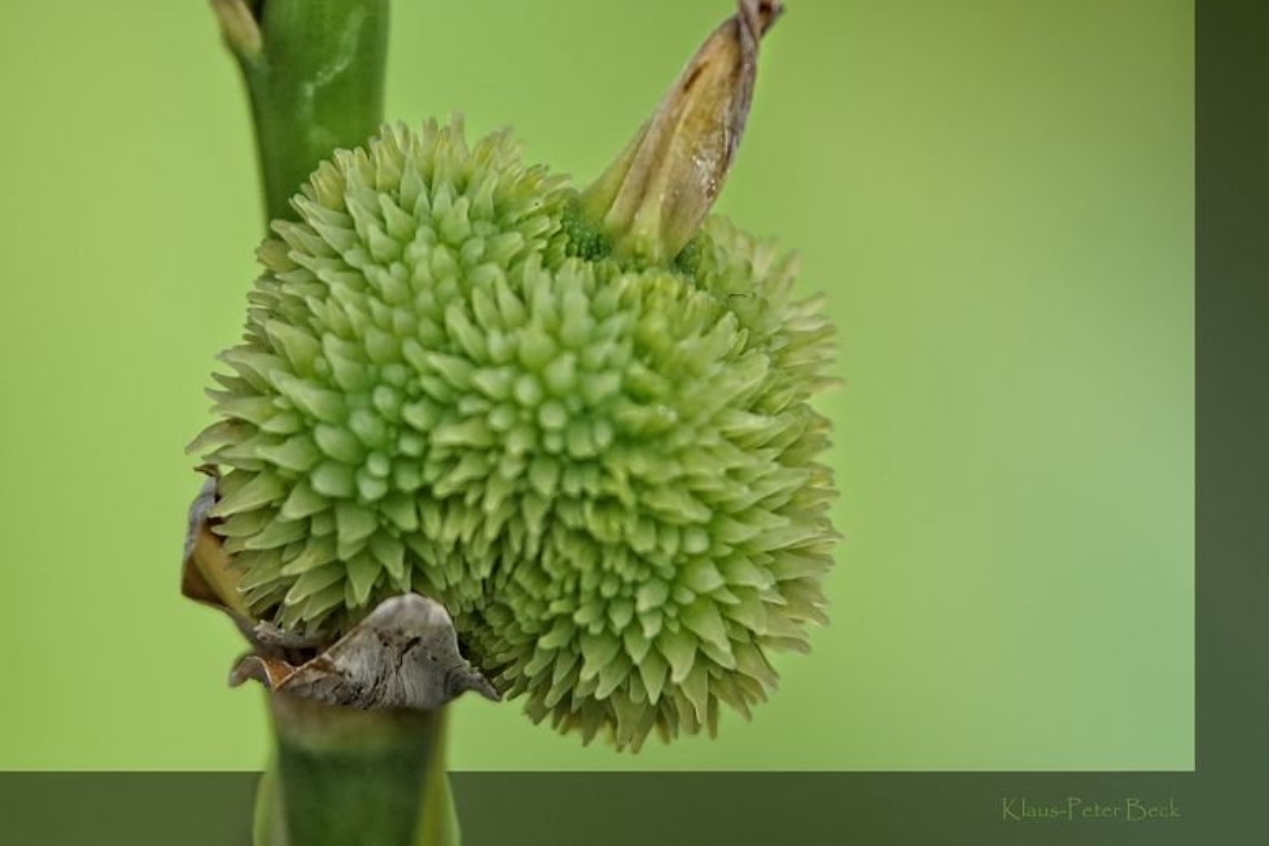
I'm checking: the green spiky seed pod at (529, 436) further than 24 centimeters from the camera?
No

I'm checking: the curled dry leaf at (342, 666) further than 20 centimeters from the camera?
No

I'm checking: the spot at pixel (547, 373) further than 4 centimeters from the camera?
Yes

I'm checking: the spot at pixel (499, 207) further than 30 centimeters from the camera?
No

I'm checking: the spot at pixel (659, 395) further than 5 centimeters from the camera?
Yes

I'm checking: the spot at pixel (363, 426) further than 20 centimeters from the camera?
No

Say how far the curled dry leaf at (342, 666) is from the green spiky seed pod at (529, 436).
Approximately 1.2 centimeters

